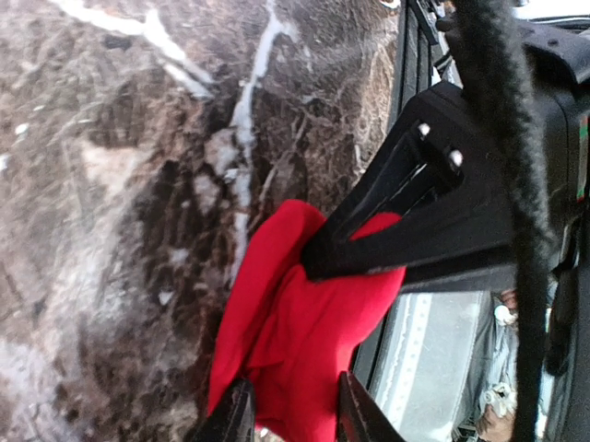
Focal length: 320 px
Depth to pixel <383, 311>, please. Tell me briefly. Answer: About 94 mm from the camera.
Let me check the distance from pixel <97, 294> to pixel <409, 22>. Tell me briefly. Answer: roughly 308 mm
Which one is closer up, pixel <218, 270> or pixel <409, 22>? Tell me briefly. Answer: Pixel <218, 270> is nearer.
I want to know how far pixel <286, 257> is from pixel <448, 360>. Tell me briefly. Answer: The distance is about 338 mm.
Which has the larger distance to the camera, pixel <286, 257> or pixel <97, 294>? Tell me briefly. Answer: That's pixel <286, 257>.
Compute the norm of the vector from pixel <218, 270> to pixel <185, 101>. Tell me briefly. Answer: Around 50 mm.
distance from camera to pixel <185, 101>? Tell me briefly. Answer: Maybe 82 mm.
